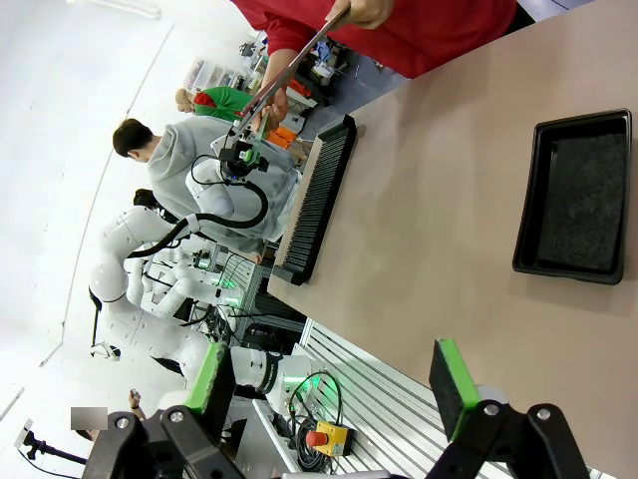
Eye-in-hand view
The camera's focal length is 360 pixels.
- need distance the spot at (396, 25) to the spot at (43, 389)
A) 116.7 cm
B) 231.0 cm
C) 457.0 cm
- C
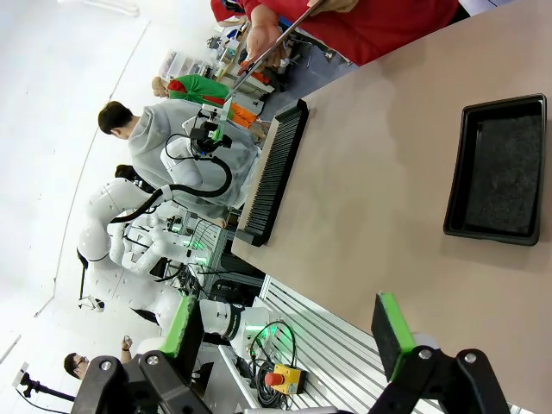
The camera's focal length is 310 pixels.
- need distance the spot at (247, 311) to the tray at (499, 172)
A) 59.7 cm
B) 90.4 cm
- B
